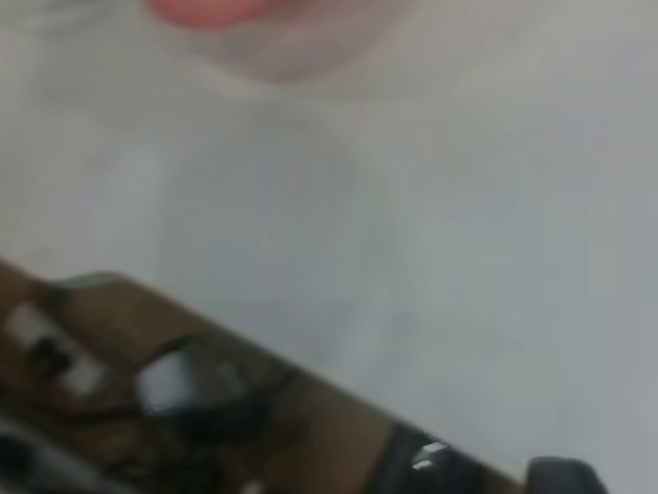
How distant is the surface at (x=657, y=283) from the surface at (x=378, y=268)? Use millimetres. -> Estimated: 134 mm.
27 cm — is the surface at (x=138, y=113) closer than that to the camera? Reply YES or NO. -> NO
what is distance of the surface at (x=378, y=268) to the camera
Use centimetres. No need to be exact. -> 50 cm.
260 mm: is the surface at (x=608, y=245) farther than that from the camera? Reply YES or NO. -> YES
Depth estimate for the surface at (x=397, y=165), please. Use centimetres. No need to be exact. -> That's 51 cm.
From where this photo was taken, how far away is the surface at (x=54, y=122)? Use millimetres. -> Maybe 637 mm.
